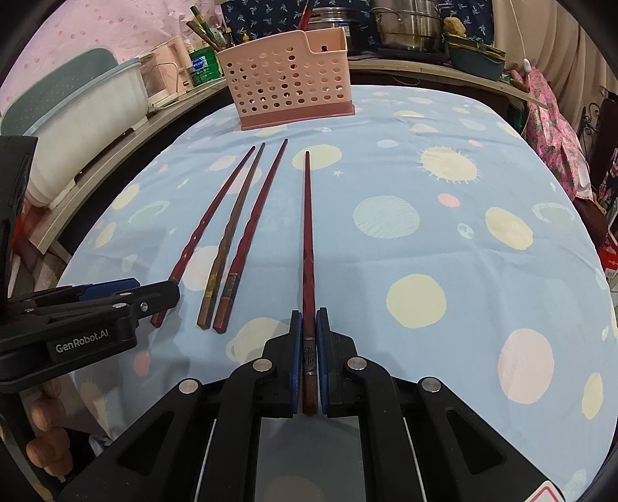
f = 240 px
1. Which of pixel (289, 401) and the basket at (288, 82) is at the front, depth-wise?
Closer: pixel (289, 401)
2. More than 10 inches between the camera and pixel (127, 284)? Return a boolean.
false
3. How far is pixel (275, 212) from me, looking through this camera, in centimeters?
19.2 centimeters from the camera.
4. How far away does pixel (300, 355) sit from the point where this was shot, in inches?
I'd estimate 3.4 inches.
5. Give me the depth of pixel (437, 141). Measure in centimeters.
Approximately 22.8 centimeters.
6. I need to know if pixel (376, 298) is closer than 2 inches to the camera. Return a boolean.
false
